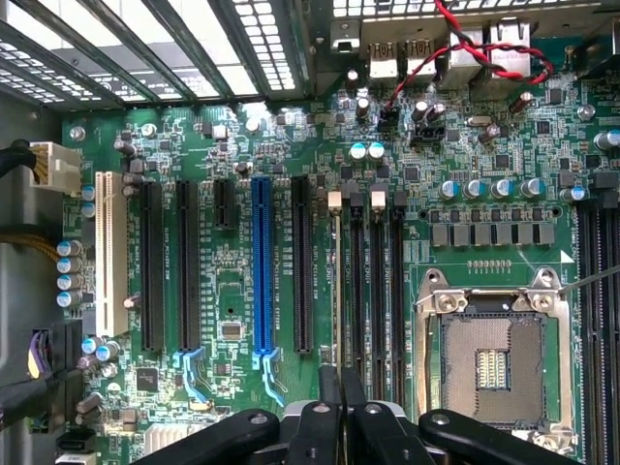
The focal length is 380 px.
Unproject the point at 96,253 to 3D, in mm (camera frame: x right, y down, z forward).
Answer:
(-111, 9, 197)

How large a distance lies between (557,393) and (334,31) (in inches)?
8.18

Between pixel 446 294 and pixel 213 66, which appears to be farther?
pixel 446 294

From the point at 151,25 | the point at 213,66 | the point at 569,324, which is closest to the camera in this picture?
the point at 151,25

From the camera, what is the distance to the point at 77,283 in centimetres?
20.9

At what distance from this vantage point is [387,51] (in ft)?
0.604

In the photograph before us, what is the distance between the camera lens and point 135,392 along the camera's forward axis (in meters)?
0.209

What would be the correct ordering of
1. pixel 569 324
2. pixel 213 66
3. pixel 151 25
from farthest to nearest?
pixel 569 324, pixel 213 66, pixel 151 25

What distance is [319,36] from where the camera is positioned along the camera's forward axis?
17.6 centimetres

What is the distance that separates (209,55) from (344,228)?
10.2 centimetres

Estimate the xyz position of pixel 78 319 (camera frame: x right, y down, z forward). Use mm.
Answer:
(-128, 46, 209)

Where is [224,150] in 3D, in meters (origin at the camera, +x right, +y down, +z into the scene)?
(-0.046, -0.047, 0.207)

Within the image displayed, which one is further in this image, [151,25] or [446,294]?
[446,294]

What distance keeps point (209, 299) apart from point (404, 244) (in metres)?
0.108

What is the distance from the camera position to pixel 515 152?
0.638 ft

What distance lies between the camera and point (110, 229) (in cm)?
19.7

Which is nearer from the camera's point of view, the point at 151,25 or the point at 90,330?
the point at 151,25

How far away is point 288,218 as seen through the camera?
20.4 centimetres

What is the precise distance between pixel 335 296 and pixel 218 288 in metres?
0.063

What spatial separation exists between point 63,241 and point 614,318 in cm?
28.8

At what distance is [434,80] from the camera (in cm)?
19.6

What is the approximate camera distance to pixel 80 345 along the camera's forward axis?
8.19 inches

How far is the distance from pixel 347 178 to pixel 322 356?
0.094 metres
